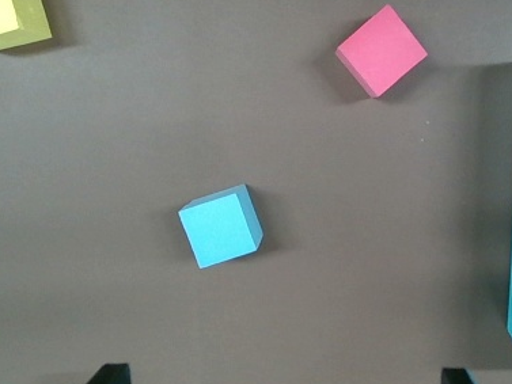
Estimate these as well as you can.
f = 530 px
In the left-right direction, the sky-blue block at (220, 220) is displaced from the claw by 8.4 centimeters left.
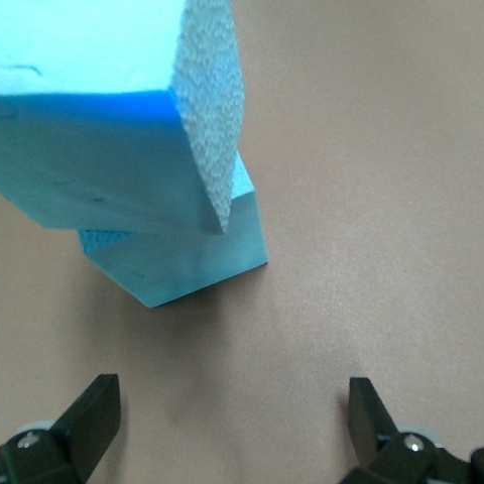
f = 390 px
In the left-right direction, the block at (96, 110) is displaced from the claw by 2.0 centimeters left.
